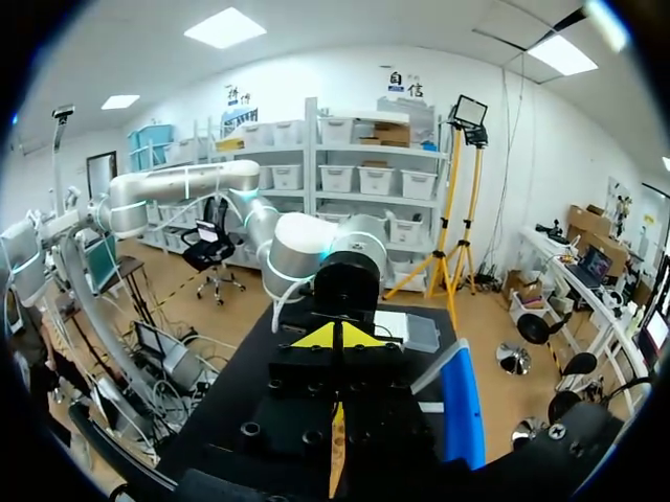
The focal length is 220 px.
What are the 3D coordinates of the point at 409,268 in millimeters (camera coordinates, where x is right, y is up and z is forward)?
(686, -236, 2073)

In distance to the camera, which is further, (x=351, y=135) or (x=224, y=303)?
(x=224, y=303)

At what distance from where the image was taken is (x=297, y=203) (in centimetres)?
220.7

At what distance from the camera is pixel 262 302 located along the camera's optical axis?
1.94 meters

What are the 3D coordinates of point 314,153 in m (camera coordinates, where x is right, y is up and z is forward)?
(-0.210, 0.769, 1.755)

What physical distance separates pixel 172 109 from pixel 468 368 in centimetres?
434.4

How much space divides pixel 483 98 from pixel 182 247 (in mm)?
4210

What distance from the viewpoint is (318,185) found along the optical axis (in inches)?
75.98

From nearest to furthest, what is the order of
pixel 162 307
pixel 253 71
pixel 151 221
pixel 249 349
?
pixel 249 349
pixel 162 307
pixel 253 71
pixel 151 221

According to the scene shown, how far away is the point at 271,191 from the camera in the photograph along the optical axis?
6.456 ft

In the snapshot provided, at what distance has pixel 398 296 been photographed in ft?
6.86

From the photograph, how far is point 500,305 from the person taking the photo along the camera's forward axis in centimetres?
183.1

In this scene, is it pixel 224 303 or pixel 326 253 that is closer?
pixel 326 253

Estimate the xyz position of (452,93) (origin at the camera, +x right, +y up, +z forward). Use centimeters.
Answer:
(118.0, 156.7, 168.1)

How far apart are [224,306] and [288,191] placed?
124.1cm

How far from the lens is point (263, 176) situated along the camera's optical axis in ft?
6.37

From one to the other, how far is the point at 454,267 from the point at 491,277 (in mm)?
573

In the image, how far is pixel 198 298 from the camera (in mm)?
1895

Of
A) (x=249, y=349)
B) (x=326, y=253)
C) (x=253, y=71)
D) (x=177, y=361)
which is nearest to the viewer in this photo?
(x=326, y=253)

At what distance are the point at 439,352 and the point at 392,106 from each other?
7.200 feet

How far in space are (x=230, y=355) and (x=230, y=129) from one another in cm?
252.0

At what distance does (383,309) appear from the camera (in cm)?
78.8

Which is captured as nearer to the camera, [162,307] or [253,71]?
[162,307]
